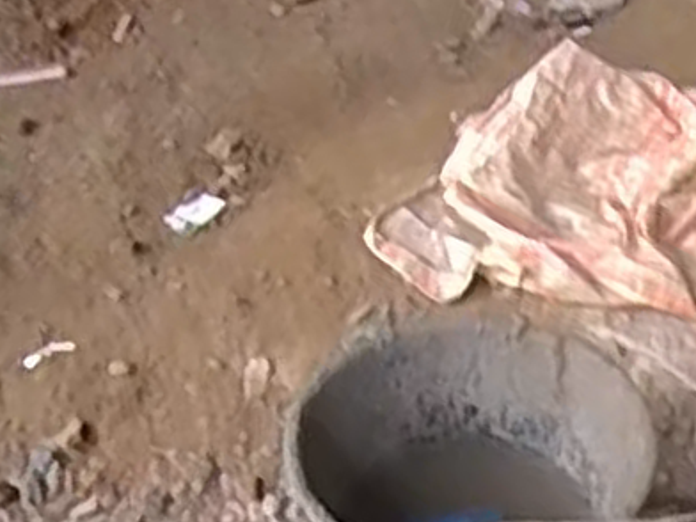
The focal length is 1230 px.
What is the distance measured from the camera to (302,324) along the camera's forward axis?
1.19 m

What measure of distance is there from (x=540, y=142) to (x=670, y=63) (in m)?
0.28

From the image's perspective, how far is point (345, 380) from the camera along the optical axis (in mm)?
938

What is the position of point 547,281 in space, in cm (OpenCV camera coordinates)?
(18.5, 1.9, 112.8)

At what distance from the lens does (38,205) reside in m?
1.31

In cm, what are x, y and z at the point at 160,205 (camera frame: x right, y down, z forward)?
(-19.5, -6.0, 130.8)

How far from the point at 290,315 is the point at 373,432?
240 millimetres

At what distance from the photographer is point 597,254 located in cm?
112.8

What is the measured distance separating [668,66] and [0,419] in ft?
2.71

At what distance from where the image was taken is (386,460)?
39.31 inches

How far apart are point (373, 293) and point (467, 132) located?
0.19 meters

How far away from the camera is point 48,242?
1.27m

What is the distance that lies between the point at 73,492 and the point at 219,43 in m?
0.64

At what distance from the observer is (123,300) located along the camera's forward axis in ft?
3.96

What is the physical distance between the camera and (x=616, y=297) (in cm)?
112.7

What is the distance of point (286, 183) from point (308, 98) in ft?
0.47

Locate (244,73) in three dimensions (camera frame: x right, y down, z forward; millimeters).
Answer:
(-123, -224, 1465)

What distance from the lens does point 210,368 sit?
1.14m
